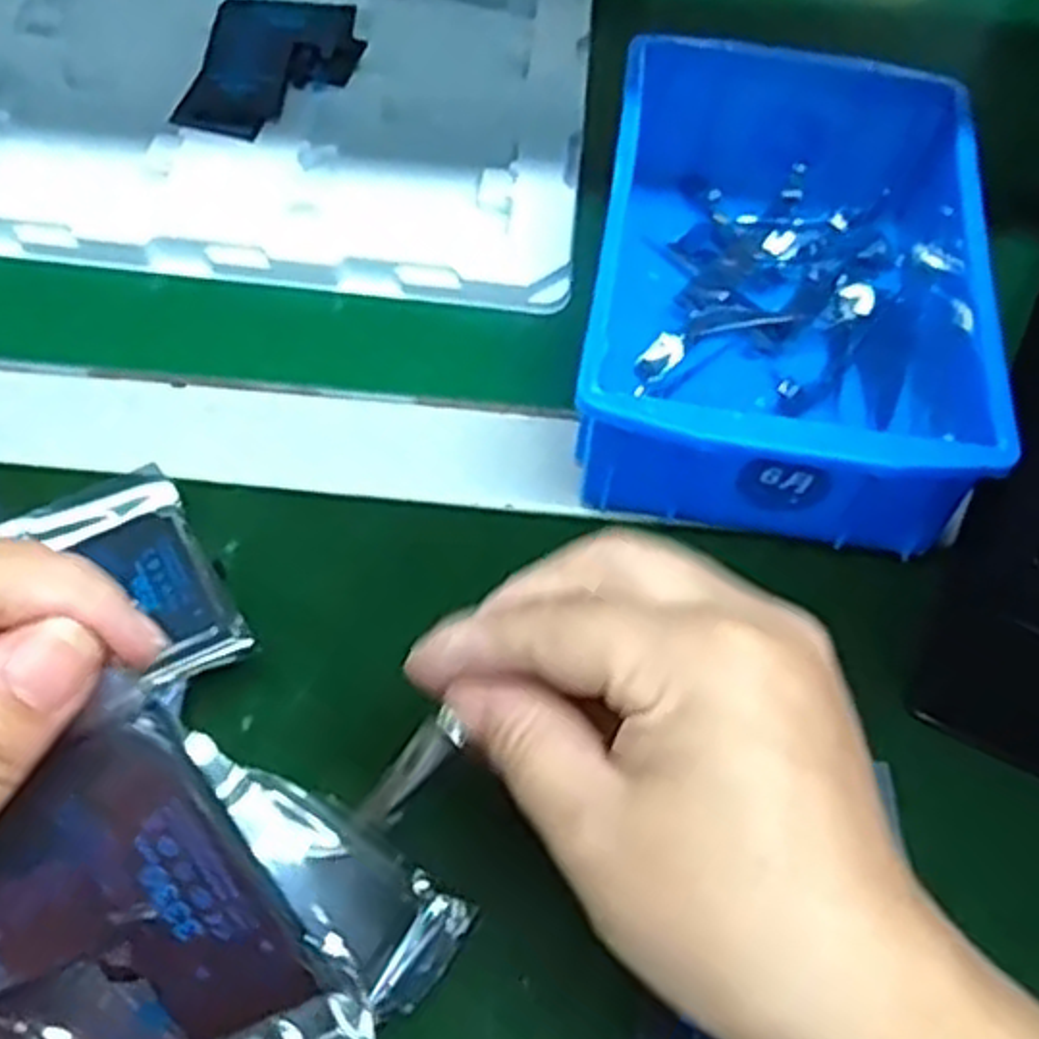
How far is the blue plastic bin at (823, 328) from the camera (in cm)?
41.4
